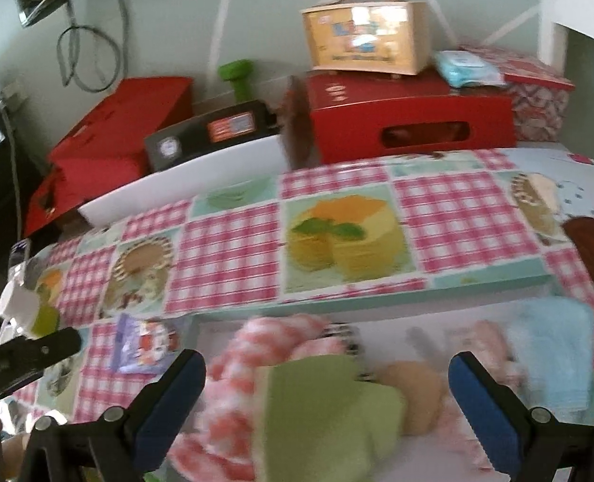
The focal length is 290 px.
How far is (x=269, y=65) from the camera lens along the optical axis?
0.557 metres

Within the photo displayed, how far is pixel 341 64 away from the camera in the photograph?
0.456 m

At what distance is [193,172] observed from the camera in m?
0.399

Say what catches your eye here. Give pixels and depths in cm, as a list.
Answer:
- blue cloth [552,354]: 11.3 cm
- pink checked cloth [243,359]: 15.1 cm
- green cloth [329,435]: 13.0 cm
- box [367,305]: 19.6 cm

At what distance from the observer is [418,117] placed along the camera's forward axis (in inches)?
14.70

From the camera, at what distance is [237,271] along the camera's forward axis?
0.902 ft

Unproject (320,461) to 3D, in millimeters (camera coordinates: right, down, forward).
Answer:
(10, 118, 124)

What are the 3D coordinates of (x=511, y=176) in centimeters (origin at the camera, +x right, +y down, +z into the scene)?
(24.5, -8.2, 26.7)

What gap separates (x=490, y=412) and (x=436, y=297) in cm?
13.1

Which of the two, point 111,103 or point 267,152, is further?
point 111,103

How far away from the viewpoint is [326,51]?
45.3 centimetres

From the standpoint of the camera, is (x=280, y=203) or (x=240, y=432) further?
(x=280, y=203)

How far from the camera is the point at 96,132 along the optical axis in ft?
1.370

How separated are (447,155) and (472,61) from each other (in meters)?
0.227

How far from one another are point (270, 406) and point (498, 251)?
0.737ft

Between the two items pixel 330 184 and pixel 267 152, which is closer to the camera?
pixel 330 184

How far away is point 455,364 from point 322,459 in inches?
3.64

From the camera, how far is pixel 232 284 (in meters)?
0.266
